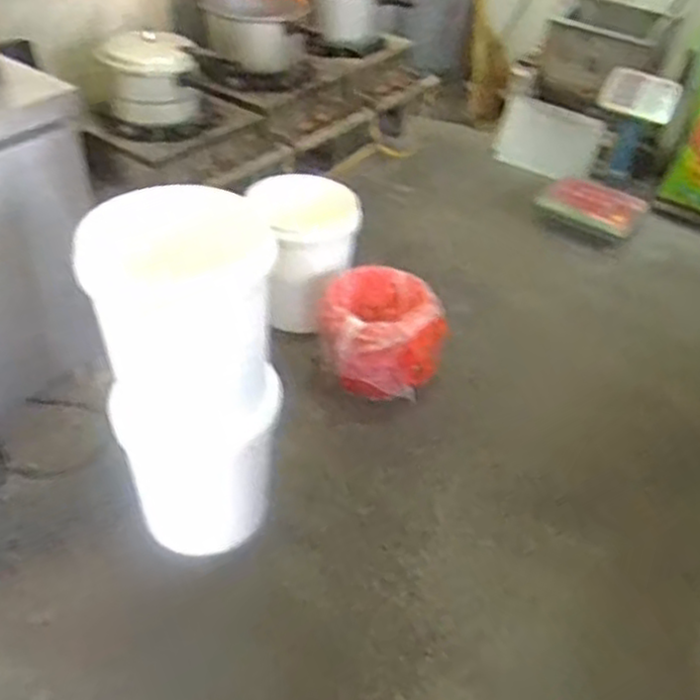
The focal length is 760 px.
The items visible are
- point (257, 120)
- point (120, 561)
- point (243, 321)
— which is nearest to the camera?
point (243, 321)

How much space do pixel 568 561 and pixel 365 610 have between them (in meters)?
0.475

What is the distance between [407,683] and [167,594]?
49.8 cm

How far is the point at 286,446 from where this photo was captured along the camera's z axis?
183.2cm

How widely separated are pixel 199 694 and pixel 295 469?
53.6 centimetres

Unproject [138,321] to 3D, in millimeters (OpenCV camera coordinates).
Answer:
(-367, -50, 1334)

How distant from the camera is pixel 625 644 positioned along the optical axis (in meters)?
1.568

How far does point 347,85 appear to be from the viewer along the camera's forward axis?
2667mm

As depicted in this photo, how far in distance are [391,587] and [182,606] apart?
415 millimetres

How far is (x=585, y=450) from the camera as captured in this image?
2096 millimetres

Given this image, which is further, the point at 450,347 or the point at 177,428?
the point at 450,347

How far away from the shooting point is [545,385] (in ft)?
7.236

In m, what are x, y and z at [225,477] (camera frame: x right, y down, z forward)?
(-0.247, 0.254, 1.528)

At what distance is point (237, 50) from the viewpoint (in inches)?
94.95

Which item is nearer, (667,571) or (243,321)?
(243,321)

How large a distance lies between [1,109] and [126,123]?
593mm

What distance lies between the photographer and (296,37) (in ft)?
8.118

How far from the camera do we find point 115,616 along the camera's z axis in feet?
4.949

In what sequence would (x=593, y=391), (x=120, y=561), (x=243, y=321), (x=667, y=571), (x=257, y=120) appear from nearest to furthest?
(x=243, y=321), (x=120, y=561), (x=667, y=571), (x=593, y=391), (x=257, y=120)

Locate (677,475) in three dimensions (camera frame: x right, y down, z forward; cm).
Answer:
(84.4, 32.4, 192.5)

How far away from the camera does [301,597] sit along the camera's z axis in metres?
1.527

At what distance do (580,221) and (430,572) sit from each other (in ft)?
4.779

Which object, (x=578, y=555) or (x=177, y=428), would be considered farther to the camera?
(x=578, y=555)
